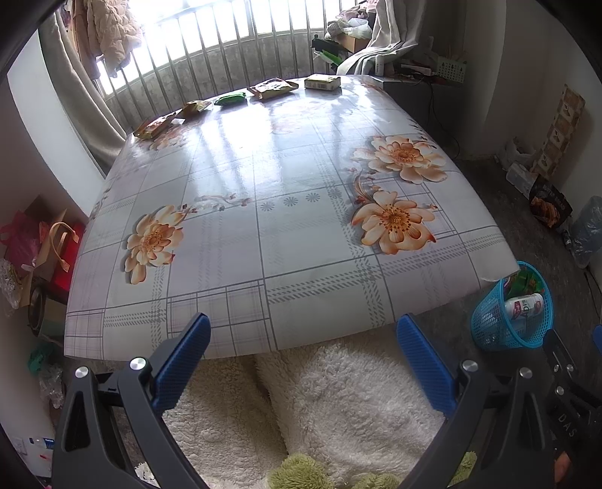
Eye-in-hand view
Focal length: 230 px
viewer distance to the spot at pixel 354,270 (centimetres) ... 19.6
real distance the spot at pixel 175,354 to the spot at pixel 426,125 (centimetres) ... 125.3
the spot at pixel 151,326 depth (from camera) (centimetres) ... 18.1
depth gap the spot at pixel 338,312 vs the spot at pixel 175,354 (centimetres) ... 10.4
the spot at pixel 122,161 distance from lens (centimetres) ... 38.7
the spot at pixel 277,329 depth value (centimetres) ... 18.0
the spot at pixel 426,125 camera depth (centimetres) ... 89.4
